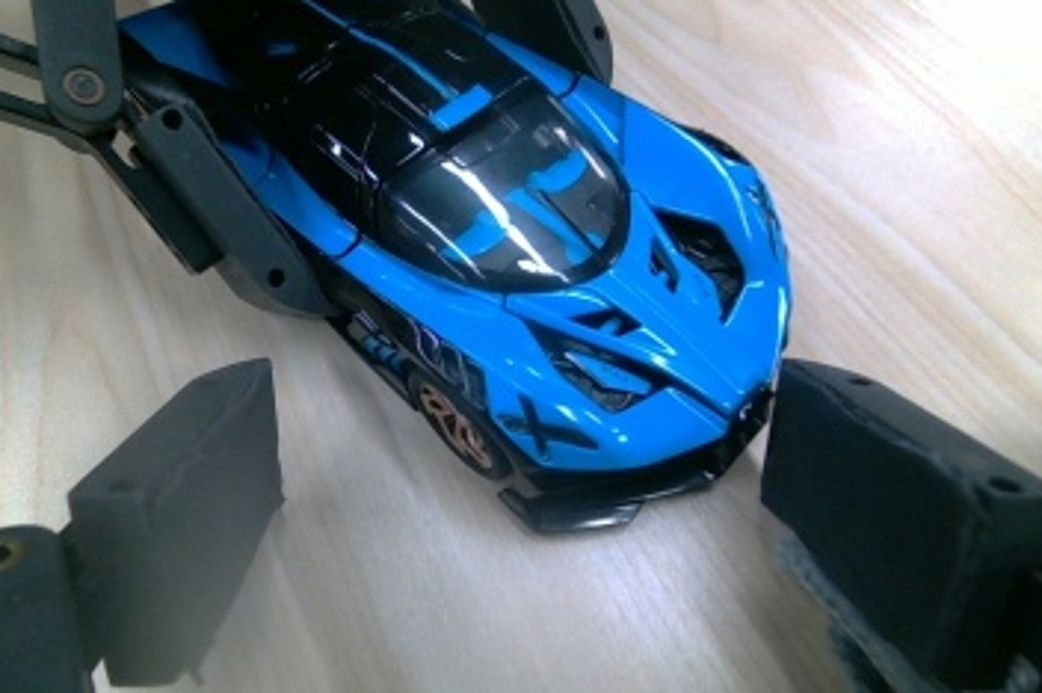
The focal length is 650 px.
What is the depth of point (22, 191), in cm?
14.5
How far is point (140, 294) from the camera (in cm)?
12.8
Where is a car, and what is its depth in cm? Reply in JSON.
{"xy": [537, 229], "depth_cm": 10.2}
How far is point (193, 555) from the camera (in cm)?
6.2
